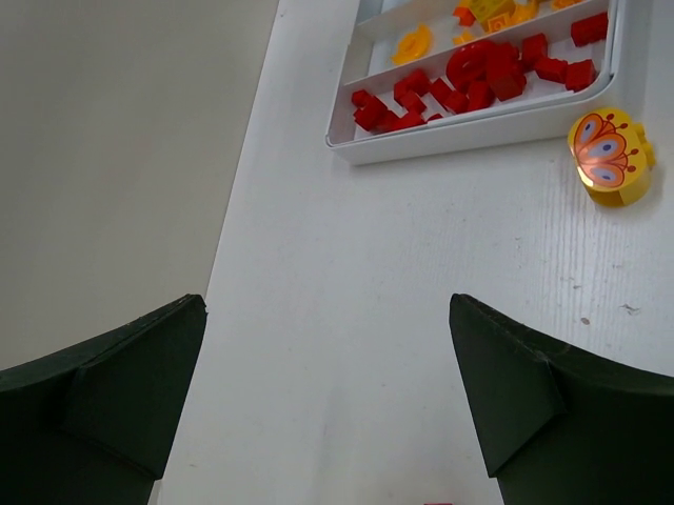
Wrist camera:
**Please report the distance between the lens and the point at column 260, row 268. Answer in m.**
approx. 0.531 m

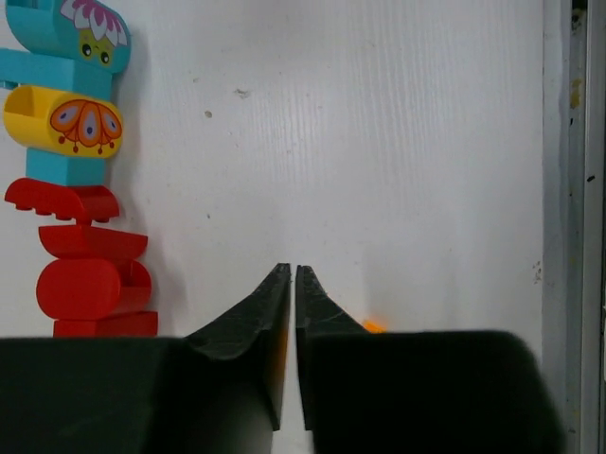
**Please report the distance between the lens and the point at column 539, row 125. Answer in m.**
approx. 0.213 m

